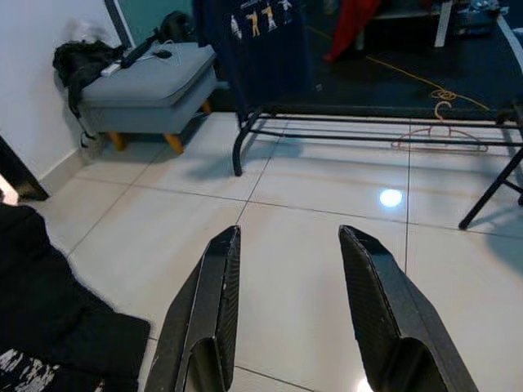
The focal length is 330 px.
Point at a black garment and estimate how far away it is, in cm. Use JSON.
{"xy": [257, 36], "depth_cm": 101.4}
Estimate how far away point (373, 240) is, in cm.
9.7
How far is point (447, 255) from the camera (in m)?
0.920
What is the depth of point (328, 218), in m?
1.071
